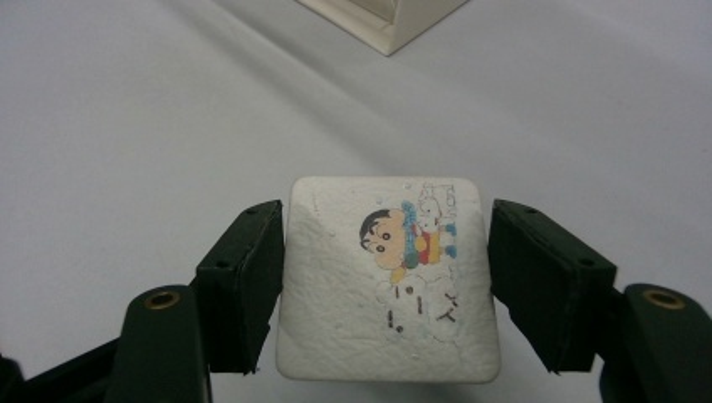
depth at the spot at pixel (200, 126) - 7.3 in
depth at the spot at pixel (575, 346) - 2.6 in
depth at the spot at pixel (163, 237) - 6.0 in
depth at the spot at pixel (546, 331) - 2.8 in
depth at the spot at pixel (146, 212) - 6.3 in
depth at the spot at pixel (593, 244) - 5.8 in
